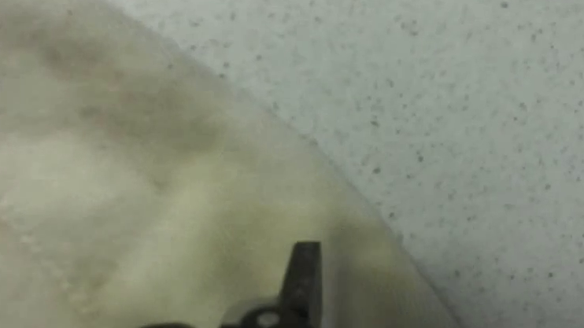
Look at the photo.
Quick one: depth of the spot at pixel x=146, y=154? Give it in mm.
The spot at pixel x=146, y=154 sits about 195 mm away.
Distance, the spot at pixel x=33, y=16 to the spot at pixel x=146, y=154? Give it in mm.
51 mm
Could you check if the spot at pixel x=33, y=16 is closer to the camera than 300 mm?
Yes
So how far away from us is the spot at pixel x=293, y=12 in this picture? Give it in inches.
Roughly 7.8 in.
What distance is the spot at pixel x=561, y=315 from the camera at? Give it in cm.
Close to 23.1 cm.
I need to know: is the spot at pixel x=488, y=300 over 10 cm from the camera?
Yes
